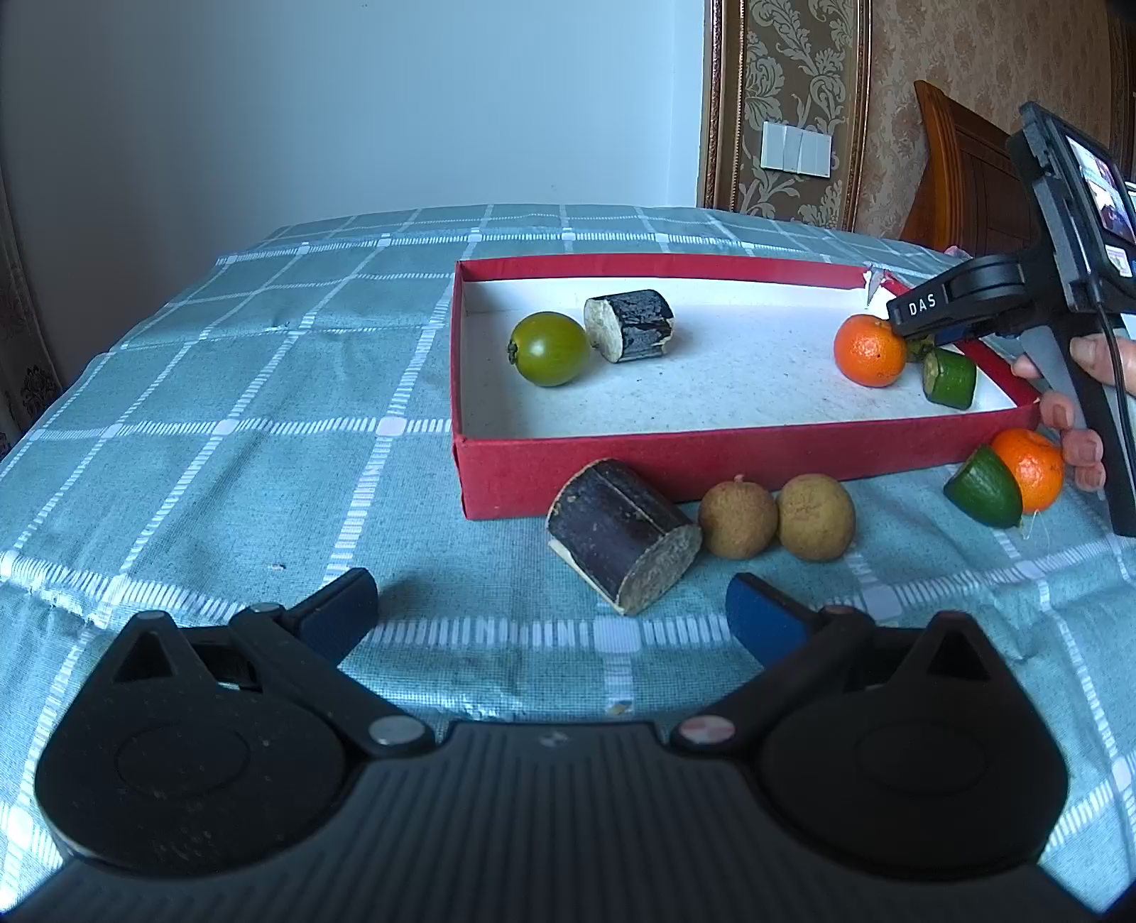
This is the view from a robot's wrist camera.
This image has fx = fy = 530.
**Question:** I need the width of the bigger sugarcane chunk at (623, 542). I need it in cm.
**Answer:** 4.4 cm.

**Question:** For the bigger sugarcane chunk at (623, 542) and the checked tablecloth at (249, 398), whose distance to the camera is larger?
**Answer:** The checked tablecloth.

